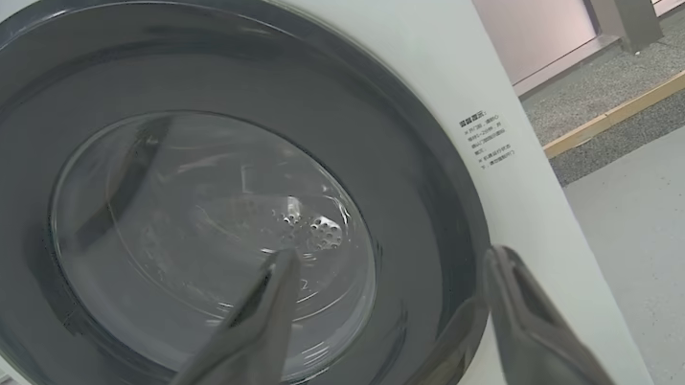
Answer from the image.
camera to the surface at [207, 189] distance pls
Give it in cm. Tell me briefly.
Answer:
It's 45.2 centimetres away.
camera to the surface at [273, 318] distance pls
Give it in cm. Tell me briefly.
Answer:
It's 9.2 centimetres away.
camera to the surface at [670, 71] distance pls
Give it in cm. Tell me briefly.
Answer:
It's 92.6 centimetres away.
